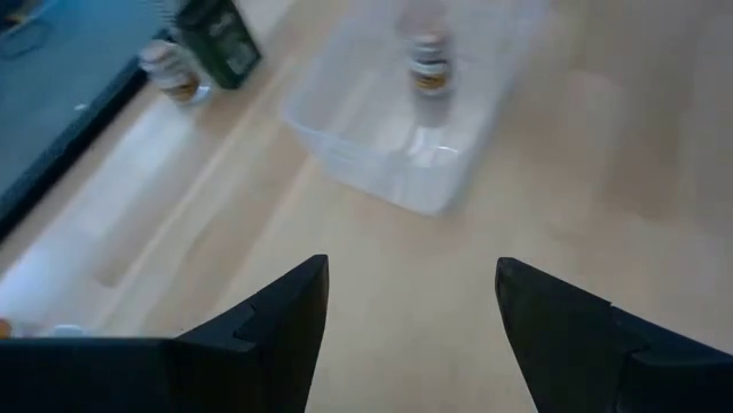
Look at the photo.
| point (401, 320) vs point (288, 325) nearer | Point (288, 325). |
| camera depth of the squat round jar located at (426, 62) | 31.3 centimetres. |
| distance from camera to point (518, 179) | 30.2 centimetres. |
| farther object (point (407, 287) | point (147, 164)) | Point (147, 164). |
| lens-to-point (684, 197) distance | 27.4 centimetres. |
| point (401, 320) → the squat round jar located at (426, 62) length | 21.1 centimetres. |
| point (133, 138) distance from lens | 39.2 centimetres. |
